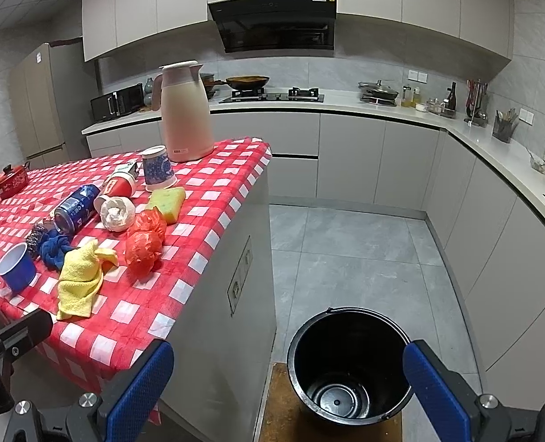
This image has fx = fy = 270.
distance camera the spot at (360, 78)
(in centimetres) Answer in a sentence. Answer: The spot at (360, 78) sits 196 centimeters from the camera.
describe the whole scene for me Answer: it's a kitchen with grey cabinets and a light counter running along the back and right walls. a counter on the left has a red and white checkered cloth with a tall pitcher, cans, cloths and other small items on it. a black bin sits open on the floor, and a gripper's blue fingers show at the bottom.
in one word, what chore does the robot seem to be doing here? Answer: cleaning
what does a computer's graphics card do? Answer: it handles drawing the images and video that show up on the screen.
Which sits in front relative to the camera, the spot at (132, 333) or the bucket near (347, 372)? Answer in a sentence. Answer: Between the bucket near (347, 372) and the spot at (132, 333), the nearer to the camera turns out to be the spot at (132, 333).
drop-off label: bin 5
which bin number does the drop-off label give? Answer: bin 5
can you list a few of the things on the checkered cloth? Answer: pitcher, cans, yellow cloth, sponge, red plastic bag
